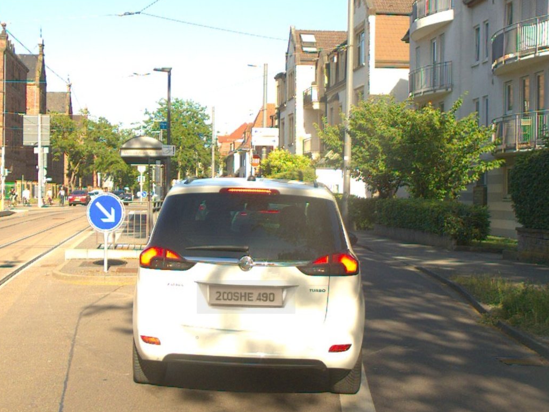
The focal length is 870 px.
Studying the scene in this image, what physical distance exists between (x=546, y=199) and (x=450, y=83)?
18.6 meters

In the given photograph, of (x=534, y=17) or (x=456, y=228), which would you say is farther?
(x=534, y=17)

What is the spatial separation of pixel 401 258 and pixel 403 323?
10706 millimetres

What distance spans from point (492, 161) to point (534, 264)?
1108 centimetres

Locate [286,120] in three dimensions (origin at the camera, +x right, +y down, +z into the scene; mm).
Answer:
(979, -6720, 71824)

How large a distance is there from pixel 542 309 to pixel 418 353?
2.41 m

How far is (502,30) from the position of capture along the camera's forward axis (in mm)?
31036

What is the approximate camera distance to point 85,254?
17.4 metres

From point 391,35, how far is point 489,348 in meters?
42.7

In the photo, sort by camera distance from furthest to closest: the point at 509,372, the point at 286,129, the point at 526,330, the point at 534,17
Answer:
the point at 286,129
the point at 534,17
the point at 526,330
the point at 509,372

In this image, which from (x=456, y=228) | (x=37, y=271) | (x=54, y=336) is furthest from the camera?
(x=456, y=228)

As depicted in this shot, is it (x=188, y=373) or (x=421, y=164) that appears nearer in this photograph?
(x=188, y=373)

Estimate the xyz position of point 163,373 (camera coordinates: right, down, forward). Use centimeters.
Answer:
(-81, 116, 628)

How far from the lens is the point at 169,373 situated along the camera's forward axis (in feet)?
20.5

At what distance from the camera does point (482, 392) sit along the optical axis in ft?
23.4

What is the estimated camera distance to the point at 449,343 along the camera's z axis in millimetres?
9633

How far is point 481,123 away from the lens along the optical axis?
34.3 meters

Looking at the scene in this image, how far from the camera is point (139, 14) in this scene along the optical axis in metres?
20.9

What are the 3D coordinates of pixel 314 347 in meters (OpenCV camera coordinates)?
(0.28, 0.95, 6.19)

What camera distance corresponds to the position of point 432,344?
9.40 meters

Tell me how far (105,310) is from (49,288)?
2647 millimetres

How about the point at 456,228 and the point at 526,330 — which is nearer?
the point at 526,330

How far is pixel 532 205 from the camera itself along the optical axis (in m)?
19.1
